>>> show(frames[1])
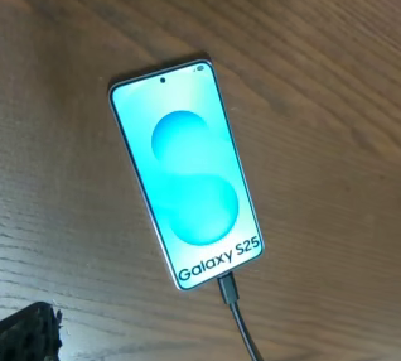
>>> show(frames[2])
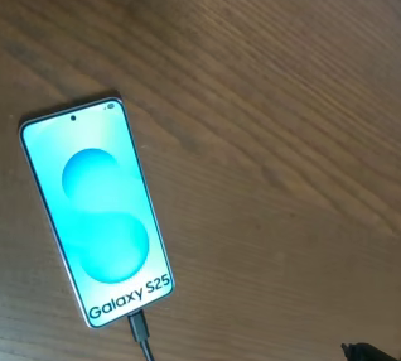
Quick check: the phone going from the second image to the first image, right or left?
right
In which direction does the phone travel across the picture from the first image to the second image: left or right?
left
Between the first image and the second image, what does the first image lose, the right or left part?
right
